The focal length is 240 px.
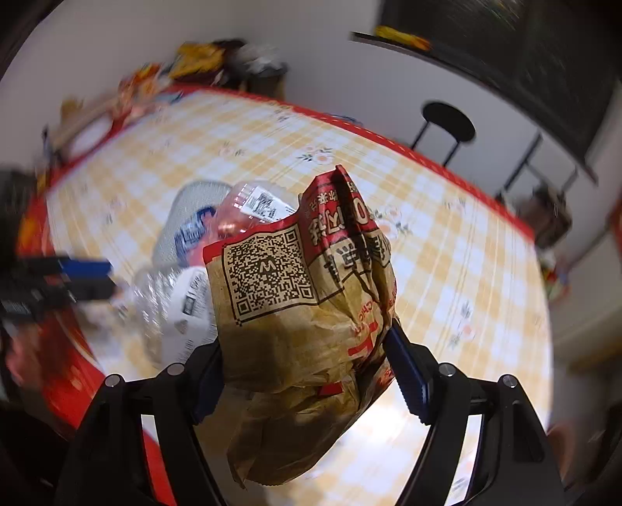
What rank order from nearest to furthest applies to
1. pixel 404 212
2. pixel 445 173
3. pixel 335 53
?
pixel 404 212 → pixel 445 173 → pixel 335 53

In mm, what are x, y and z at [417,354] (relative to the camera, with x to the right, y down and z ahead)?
(43, 38, 83)

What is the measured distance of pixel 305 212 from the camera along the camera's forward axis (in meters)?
0.101

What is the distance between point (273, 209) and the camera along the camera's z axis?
8.59 inches

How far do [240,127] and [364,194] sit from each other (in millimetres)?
314

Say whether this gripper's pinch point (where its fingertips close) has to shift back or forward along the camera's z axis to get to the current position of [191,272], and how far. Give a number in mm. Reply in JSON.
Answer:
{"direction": "forward", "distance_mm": 48}

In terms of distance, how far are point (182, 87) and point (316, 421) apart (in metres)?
1.045

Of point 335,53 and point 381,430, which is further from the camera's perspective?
point 335,53

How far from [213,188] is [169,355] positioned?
0.230 metres

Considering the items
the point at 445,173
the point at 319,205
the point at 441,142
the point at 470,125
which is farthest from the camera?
the point at 441,142

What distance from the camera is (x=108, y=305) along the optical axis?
22.4 centimetres

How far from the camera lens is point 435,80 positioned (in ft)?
2.553

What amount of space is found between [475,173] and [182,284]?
1456mm

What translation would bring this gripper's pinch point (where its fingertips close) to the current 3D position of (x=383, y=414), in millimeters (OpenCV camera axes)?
(73, 118, 65)

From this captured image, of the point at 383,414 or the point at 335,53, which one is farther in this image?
the point at 335,53

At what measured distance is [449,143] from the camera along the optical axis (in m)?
1.006

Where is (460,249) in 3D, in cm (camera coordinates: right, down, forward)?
(23.0, -1.5, 31.5)

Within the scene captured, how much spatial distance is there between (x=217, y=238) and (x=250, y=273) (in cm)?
14.2

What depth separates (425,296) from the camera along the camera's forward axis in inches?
10.61

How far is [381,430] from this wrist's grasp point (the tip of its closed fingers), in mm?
161

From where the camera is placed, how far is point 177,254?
0.229 meters

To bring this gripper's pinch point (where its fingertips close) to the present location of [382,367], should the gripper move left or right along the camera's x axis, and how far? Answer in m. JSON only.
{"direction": "right", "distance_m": 0.037}

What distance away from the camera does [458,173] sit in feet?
3.661

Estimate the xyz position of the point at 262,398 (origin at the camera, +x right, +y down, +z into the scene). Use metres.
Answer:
(-0.022, 0.067, 0.099)

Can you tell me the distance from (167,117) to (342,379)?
0.718m

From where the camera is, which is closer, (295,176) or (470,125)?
(295,176)

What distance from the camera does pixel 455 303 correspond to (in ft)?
0.870
